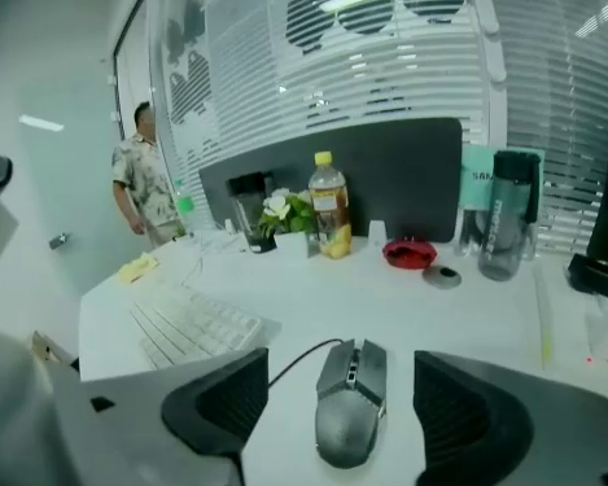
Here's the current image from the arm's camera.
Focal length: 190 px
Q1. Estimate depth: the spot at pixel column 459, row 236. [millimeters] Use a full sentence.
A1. The estimated depth of the spot at pixel column 459, row 236 from the camera is 306 millimeters.

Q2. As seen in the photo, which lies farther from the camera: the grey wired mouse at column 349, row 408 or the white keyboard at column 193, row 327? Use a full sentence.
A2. Of the grey wired mouse at column 349, row 408 and the white keyboard at column 193, row 327, the camera is farther from the white keyboard.

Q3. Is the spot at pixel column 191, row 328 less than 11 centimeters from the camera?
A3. Nope

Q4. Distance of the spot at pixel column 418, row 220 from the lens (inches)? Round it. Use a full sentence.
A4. Relative to the camera, the spot at pixel column 418, row 220 sits at a depth of 14 inches.

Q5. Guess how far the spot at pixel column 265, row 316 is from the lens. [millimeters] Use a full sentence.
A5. From the lens, the spot at pixel column 265, row 316 is about 294 millimeters away.

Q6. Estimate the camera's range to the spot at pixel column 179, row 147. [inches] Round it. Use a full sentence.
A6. From the lens, the spot at pixel column 179, row 147 is about 33 inches away.

